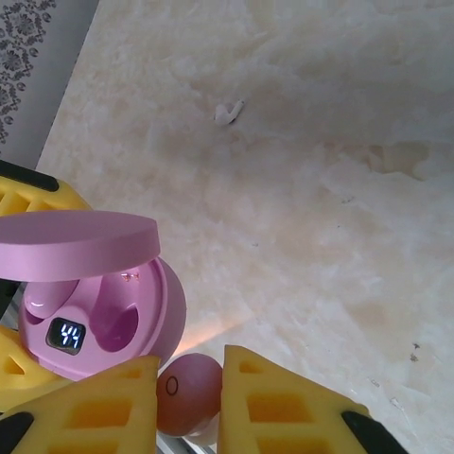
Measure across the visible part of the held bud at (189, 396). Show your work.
Actual size ~ 1.7 cm
Opposite edges: (189, 354), (189, 432)
Size in pixels = 432 - 354 = 78 px
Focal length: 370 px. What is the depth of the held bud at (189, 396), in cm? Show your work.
Distance = focal length * actual size / size in pixels = 370 * 1.7 / 78 = 8.1 cm
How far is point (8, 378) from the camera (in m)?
0.106
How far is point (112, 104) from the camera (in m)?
0.511
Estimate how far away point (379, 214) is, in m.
0.269
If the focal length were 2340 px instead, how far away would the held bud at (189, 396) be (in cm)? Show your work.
Distance = focal length * actual size / size in pixels = 2340 * 1.7 / 78 = 51.0 cm
